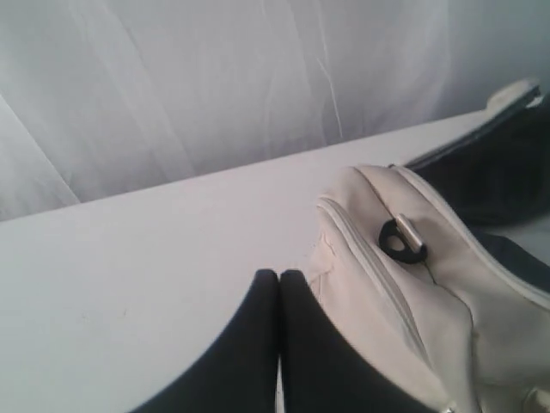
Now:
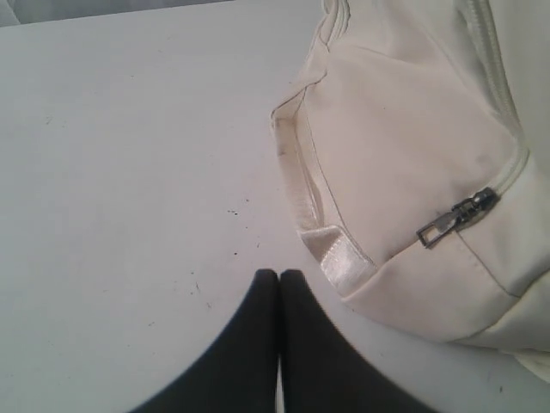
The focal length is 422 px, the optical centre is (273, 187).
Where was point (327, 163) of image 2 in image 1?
hidden
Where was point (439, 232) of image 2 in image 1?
out of view
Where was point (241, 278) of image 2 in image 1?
out of view
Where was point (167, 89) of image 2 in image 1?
[207, 271]
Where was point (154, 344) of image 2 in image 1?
out of view
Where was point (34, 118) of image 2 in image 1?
[109, 311]
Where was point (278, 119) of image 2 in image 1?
hidden
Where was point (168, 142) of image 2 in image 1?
[217, 329]
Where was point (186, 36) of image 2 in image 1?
[214, 209]
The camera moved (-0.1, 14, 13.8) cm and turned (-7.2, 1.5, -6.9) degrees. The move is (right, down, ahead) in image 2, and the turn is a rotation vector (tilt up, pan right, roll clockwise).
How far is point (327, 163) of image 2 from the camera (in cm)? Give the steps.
In image 1: hidden, so can't triangulate
Depth by eye ≈ 28.6 cm
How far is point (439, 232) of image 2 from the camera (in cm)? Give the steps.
In image 1: out of view, so can't triangulate
Depth by eye ≈ 20.4 cm
